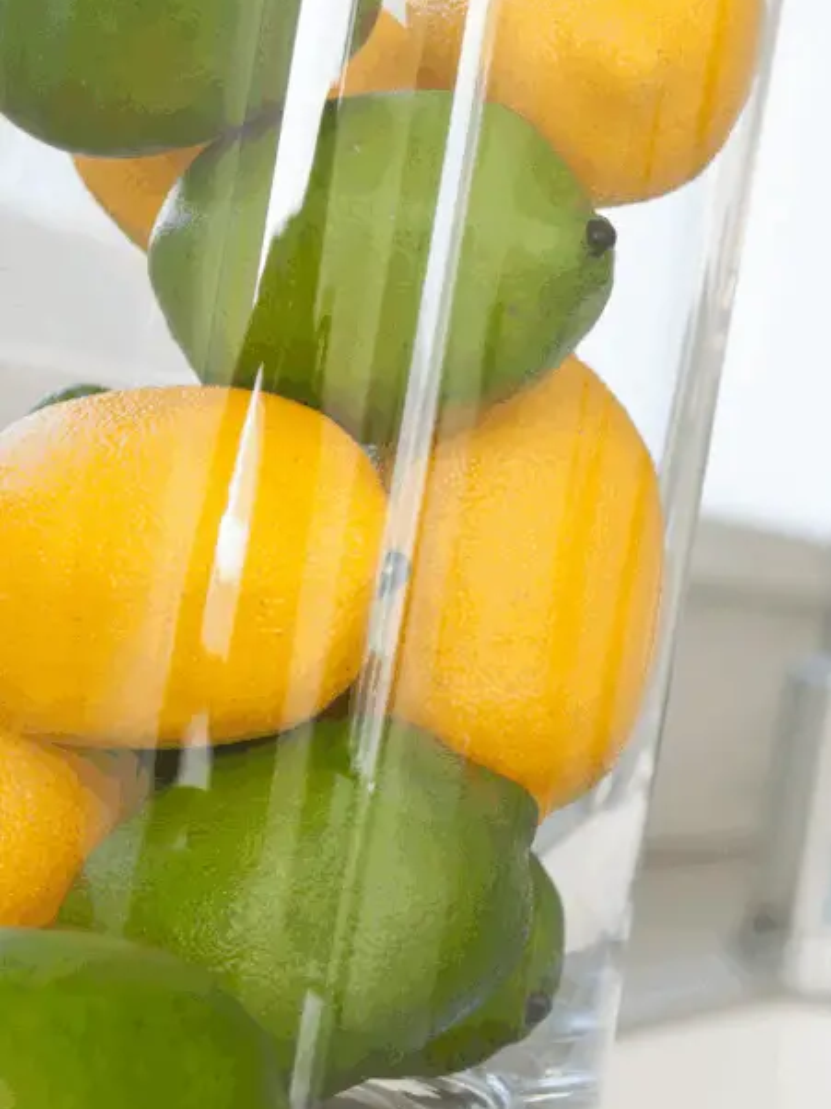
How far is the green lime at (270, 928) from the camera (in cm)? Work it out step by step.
Edges: (164, 784), (492, 998)
Real size ≈ 5.6 cm
Apparent size = sqrt((492 - 164)^2 + (998 - 784)^2) = 392 px
Focal length ≈ 3580 px
Depth = focal length * real size / apparent size = 3580 * 5.6 / 392 = 51.1 cm
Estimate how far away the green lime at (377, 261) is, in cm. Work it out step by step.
Edges: (148, 270), (614, 270)
Real size ≈ 6.8 cm
Apparent size = 614 - 148 = 466 px
Depth = focal length * real size / apparent size = 3580 * 6.8 / 466 = 52.2 cm
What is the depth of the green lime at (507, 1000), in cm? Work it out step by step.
Edges: (537, 858), (407, 1075)
Real size ≈ 4.0 cm
Apparent size = sqrt((537 - 407)^2 + (1075 - 858)^2) = 253 px
Depth = focal length * real size / apparent size = 3580 * 4.0 / 253 = 56.6 cm
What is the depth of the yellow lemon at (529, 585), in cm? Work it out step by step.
Edges: (575, 359), (509, 780)
Real size ≈ 6.5 cm
Apparent size = sqrt((575 - 509)^2 + (780 - 359)^2) = 426 px
Depth = focal length * real size / apparent size = 3580 * 6.5 / 426 = 54.6 cm
